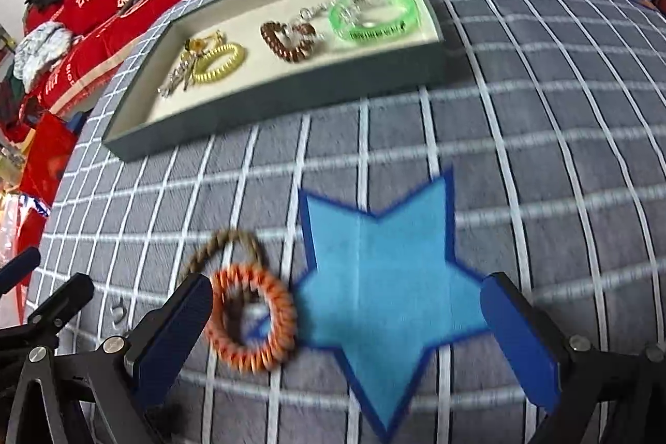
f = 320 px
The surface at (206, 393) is 0 inches above the table.
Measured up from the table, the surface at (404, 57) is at 1 inch.
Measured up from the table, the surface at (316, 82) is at 1 inch.
